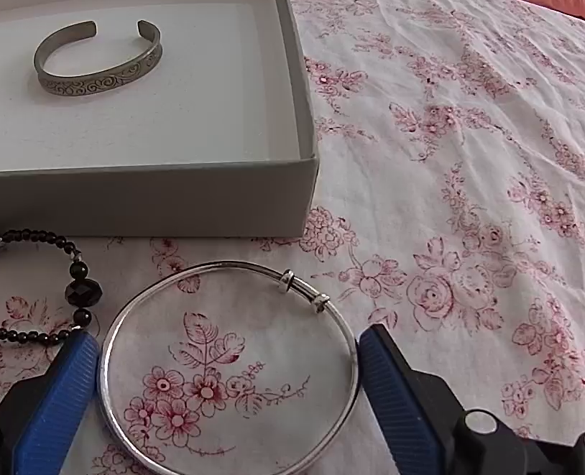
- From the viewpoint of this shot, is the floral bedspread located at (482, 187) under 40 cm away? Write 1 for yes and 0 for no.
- 1
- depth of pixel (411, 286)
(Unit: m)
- 0.140 m
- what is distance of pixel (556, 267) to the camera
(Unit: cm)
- 15.0 cm
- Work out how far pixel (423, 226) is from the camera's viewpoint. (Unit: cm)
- 15.6 cm
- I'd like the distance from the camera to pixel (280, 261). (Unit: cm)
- 14.1 cm
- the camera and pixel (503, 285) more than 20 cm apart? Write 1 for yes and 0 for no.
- 0
